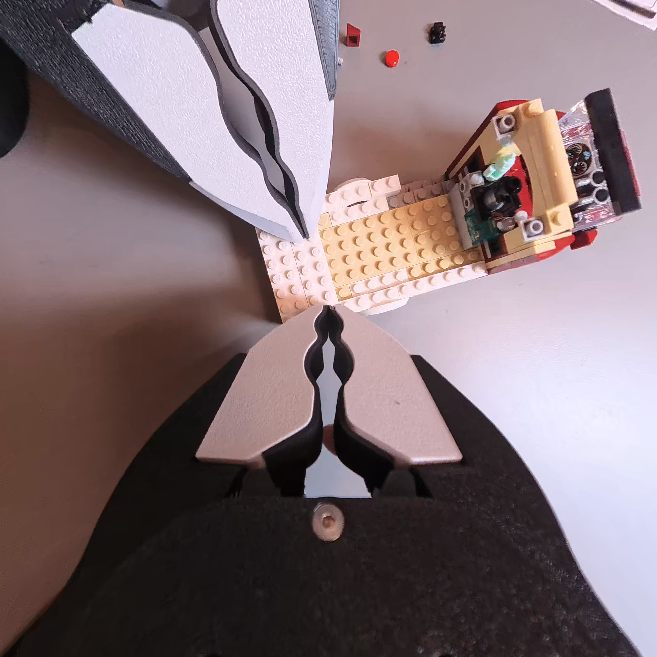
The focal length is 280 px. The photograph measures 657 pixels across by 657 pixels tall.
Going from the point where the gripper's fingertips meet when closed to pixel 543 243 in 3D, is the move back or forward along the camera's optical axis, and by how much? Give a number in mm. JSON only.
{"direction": "back", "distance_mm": 32}

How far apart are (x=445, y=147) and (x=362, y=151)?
5.0cm

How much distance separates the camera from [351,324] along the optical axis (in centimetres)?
11.1

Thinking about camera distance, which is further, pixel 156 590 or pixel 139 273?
pixel 139 273

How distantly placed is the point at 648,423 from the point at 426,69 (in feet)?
0.840

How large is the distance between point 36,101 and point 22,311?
0.421 feet

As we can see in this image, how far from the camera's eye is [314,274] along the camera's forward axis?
5.94 inches

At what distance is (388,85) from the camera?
0.549 ft

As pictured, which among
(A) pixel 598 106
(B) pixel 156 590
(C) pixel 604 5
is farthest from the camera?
(C) pixel 604 5

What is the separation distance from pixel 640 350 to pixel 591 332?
32 millimetres

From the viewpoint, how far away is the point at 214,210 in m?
0.169

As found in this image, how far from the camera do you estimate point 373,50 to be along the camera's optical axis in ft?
0.547

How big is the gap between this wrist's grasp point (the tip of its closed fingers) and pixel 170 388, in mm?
112

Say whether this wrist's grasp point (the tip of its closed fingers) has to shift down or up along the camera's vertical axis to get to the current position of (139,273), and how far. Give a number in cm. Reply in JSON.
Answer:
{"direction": "up", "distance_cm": 2.6}

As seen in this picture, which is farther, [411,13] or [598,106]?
[411,13]

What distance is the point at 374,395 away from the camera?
8.0 cm

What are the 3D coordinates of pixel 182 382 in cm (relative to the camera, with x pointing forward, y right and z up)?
(17.2, -9.1, -3.3)

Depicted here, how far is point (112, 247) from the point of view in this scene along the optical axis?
0.170 metres

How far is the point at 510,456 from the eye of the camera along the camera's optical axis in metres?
0.064

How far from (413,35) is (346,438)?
0.231 metres

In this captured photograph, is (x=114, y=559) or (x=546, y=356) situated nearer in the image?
(x=114, y=559)

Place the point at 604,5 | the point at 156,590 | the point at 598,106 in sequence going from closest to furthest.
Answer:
the point at 156,590 → the point at 598,106 → the point at 604,5

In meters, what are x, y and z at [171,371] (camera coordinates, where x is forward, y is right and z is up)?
(0.172, -0.098, -0.027)

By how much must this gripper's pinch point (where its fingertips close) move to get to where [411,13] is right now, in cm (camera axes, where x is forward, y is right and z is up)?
(2.2, 5.0, 18.1)

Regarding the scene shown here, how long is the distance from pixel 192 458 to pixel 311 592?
38mm

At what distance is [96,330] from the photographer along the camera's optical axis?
17.2 cm

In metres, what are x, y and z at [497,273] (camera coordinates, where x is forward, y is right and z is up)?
(0.169, 0.104, 0.034)
